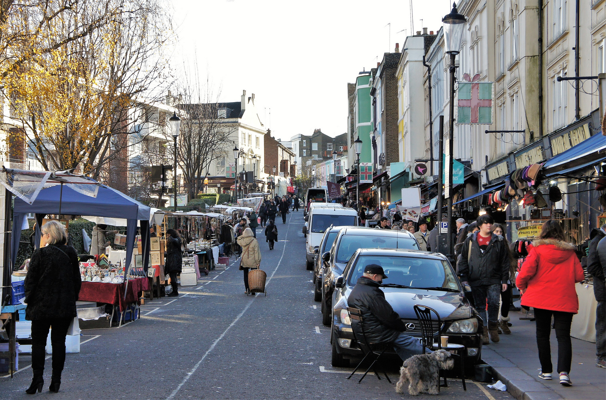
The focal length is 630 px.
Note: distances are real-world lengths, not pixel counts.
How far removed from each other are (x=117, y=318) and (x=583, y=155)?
8.66 metres

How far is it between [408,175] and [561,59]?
2657 cm

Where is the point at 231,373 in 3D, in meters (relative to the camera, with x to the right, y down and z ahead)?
(-0.88, 2.14, 7.79)

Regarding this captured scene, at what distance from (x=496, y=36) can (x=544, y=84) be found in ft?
17.3

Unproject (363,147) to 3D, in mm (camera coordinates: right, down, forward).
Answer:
(6453, -5659, 67750)

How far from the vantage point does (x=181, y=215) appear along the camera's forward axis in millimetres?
23906

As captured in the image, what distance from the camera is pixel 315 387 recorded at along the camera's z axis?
7180 mm

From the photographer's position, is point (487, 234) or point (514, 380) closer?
point (514, 380)

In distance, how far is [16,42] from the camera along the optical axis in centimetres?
1537

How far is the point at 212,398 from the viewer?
6.59 meters

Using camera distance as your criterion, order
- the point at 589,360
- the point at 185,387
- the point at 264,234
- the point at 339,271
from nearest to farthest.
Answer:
1. the point at 185,387
2. the point at 589,360
3. the point at 339,271
4. the point at 264,234

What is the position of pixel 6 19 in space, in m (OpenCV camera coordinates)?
(-6.95, -4.22, 14.81)

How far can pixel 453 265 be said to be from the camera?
50.7 feet

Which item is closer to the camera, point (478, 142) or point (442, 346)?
point (442, 346)

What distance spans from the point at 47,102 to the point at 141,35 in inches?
151

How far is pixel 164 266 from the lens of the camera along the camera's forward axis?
17.9 m

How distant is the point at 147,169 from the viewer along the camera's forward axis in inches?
1764

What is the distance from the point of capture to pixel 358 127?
6800 centimetres

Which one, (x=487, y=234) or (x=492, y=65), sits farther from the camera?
(x=492, y=65)

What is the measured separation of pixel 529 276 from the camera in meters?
7.09

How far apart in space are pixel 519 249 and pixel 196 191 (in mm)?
38476

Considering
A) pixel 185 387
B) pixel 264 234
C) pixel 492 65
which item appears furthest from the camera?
pixel 264 234

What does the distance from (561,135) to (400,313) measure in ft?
32.9
